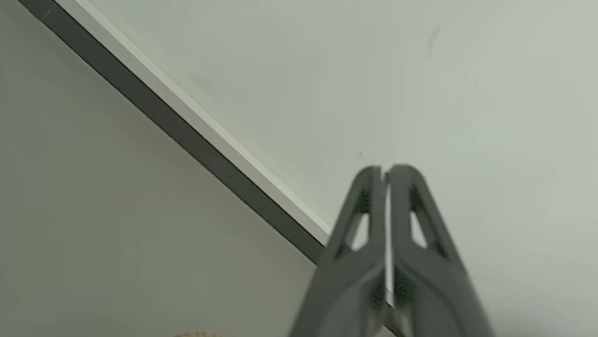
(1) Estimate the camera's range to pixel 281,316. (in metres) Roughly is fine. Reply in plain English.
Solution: Its depth is about 0.71 m.
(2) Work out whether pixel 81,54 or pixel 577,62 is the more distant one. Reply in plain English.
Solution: Pixel 81,54 is more distant.
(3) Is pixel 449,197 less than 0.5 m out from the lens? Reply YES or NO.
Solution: NO
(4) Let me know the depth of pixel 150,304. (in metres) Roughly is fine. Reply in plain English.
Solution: 0.59 m, roughly.
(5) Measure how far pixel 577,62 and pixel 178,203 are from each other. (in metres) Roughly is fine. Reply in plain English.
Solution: Close to 0.51 m.
